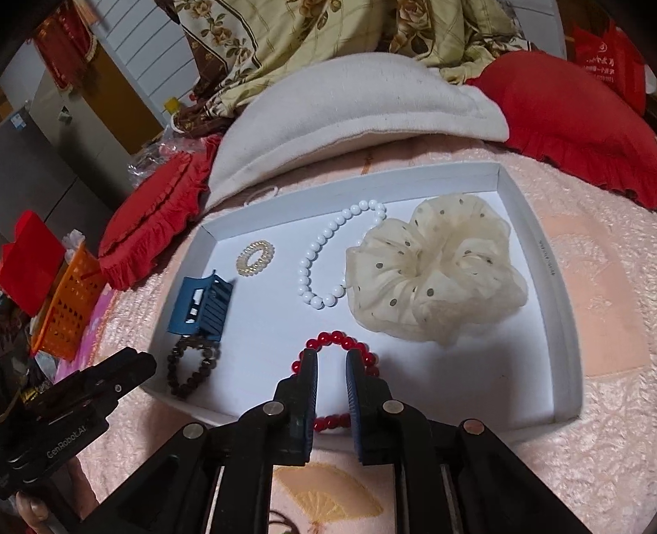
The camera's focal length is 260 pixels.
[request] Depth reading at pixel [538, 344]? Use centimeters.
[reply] 12 cm
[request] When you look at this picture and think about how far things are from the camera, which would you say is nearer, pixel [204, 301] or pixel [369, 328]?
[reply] pixel [369, 328]
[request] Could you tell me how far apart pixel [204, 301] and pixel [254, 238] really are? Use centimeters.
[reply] 10 cm
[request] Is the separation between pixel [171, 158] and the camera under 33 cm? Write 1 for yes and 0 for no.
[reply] 0
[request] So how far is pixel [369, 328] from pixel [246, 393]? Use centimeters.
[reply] 11 cm
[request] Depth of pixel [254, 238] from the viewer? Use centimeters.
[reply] 29 cm
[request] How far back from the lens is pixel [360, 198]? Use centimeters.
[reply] 25 cm
